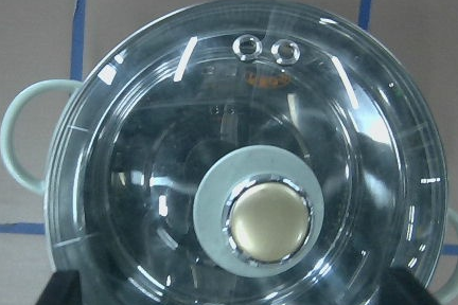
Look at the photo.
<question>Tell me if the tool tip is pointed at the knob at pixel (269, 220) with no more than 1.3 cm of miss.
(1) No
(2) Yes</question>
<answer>(1)</answer>
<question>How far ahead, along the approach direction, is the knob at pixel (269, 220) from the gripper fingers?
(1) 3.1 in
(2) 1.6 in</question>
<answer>(1)</answer>
